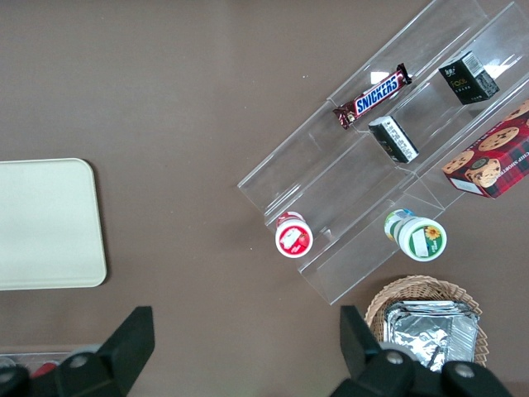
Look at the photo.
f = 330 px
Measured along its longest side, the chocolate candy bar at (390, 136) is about 72 millimetres.
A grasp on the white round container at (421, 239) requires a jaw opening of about 46 millimetres.
